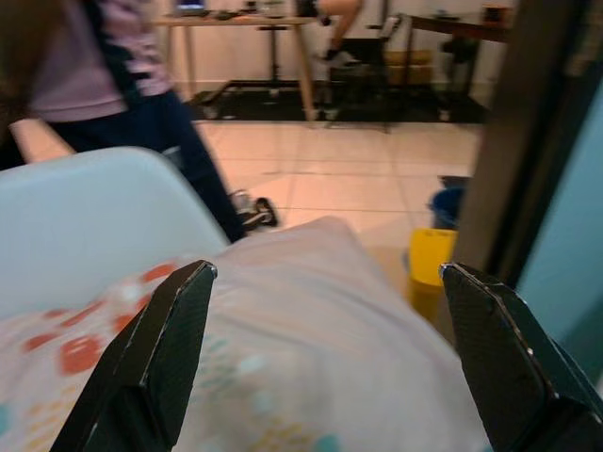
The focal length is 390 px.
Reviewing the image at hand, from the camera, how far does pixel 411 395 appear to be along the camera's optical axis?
0.381m

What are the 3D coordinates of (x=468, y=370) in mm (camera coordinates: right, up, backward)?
(41, -36, -95)

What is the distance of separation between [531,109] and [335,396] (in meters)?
0.397

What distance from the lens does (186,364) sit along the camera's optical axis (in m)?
0.087

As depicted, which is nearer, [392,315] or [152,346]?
[152,346]

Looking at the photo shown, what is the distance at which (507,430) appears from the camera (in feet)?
0.250

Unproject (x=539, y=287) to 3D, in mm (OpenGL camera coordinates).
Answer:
(339, -89, -550)

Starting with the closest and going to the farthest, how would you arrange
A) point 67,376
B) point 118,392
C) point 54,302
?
point 118,392 < point 67,376 < point 54,302

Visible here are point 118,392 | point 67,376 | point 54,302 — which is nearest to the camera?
point 118,392

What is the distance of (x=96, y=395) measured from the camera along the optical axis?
64mm

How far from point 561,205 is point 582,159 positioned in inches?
2.45

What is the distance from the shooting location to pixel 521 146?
1.572ft

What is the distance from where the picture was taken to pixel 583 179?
0.454 m

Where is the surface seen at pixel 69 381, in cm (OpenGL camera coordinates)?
(-18.8, -12.6, -30.9)

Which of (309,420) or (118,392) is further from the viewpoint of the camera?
(309,420)

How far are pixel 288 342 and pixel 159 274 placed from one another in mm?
155

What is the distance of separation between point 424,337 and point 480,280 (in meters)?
0.353

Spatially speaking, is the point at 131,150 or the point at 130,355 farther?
the point at 131,150

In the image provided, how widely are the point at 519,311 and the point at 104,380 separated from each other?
8.1cm

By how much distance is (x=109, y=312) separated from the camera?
365mm

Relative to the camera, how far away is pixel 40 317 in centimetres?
36.5

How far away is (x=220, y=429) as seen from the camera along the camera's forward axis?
320mm

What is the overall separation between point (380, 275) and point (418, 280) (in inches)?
18.36
